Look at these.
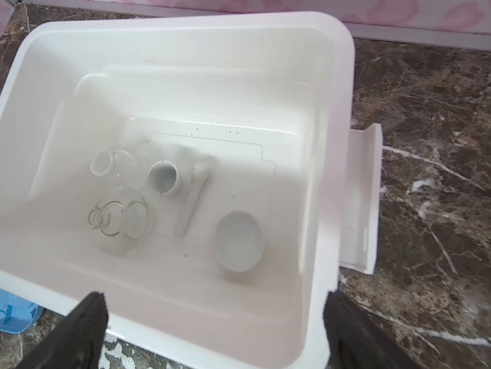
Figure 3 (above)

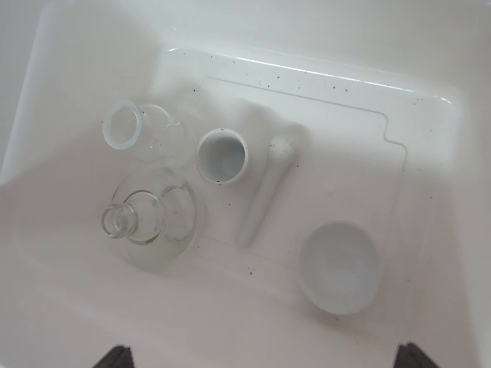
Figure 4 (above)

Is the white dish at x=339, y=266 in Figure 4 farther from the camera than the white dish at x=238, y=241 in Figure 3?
nope
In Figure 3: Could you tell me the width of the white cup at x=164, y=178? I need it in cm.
4.8
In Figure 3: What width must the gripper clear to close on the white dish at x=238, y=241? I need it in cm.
6.0
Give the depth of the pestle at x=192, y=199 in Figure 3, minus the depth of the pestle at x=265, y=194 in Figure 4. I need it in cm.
7.7
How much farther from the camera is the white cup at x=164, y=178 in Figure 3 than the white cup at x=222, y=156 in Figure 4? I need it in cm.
8.8
